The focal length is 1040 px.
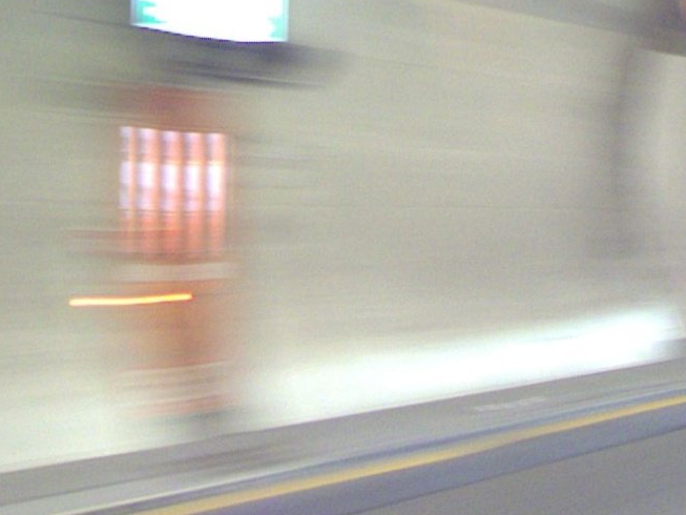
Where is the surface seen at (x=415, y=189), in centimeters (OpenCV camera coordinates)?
(55, -51, 807)

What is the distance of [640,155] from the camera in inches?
443

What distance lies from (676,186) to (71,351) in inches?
313

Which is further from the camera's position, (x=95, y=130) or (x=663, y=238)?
(x=663, y=238)

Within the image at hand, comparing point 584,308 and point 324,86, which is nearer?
point 324,86

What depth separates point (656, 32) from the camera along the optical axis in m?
10.00

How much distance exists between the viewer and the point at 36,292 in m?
5.82

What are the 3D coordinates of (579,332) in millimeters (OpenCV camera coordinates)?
(2033, 621, 9206)

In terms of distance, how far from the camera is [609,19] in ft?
31.1

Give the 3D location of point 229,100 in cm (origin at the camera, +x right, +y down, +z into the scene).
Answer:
(-76, -100, 682)

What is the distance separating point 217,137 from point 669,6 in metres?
6.16

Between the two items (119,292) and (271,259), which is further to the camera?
(271,259)

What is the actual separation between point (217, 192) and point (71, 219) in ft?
3.58

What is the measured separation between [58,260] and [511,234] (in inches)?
166

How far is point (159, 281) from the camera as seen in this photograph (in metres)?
6.51

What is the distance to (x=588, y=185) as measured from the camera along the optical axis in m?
9.63

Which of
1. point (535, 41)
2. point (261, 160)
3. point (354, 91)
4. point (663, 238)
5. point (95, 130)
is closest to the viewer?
point (95, 130)

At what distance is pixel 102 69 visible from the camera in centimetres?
614

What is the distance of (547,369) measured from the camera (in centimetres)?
873

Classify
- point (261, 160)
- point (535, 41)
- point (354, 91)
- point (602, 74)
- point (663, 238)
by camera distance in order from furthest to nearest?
point (663, 238)
point (602, 74)
point (535, 41)
point (354, 91)
point (261, 160)

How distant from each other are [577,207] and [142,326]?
473cm

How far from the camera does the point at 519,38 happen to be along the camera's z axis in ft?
28.6

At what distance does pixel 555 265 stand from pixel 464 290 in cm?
127
